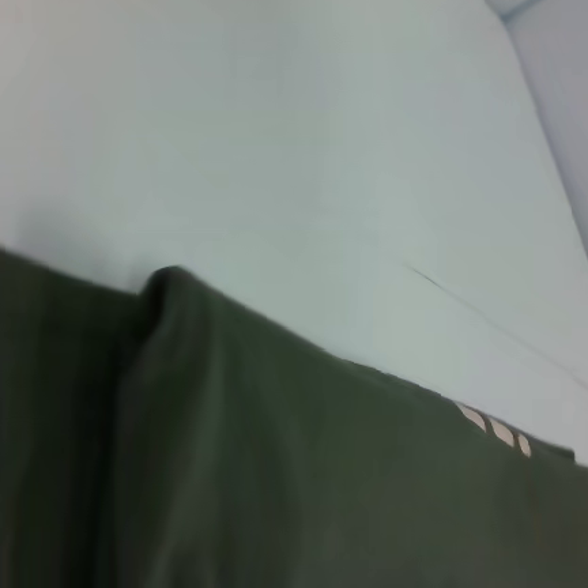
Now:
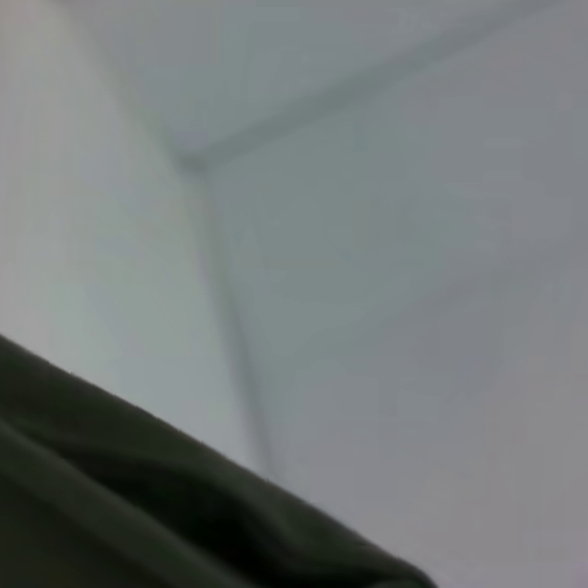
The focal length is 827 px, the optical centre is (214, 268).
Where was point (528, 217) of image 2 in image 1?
out of view
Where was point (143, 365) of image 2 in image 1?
[473, 231]
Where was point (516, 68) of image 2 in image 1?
out of view
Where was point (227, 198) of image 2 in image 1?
[552, 51]
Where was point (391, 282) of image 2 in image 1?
out of view
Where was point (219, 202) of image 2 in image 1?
[541, 56]
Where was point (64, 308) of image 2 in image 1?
[395, 169]
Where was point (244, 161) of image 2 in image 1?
[572, 6]
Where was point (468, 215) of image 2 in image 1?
out of view
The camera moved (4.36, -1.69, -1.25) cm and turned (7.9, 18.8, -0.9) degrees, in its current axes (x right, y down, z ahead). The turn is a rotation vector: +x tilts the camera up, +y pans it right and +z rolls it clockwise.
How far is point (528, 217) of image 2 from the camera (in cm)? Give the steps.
In image 1: out of view, so can't triangulate
Estimated depth ≈ 102.2 cm
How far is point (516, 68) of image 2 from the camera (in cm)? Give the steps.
In image 1: out of view, so can't triangulate
Estimated depth ≈ 112.4 cm
